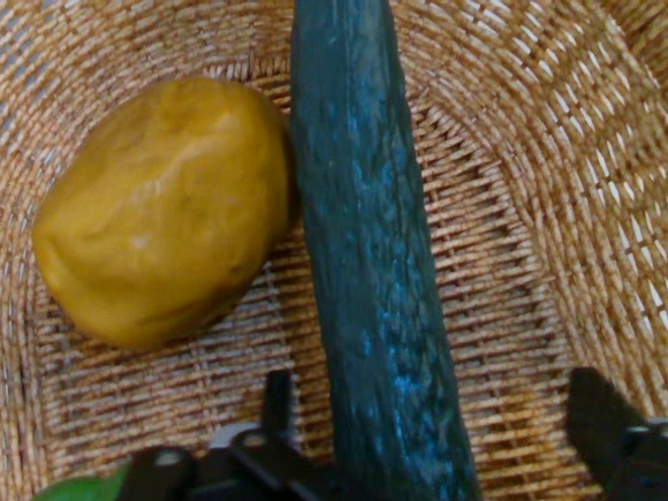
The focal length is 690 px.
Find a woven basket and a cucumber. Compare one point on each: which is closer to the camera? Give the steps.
Woven basket: pixel (538, 97), depth ≈ 23.5 cm
Cucumber: pixel (400, 431), depth ≈ 17.6 cm
Depths: 17.6 < 23.5
Closer to the camera: cucumber
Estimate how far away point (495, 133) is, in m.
0.245
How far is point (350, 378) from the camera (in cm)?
18.4
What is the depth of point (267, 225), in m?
0.205
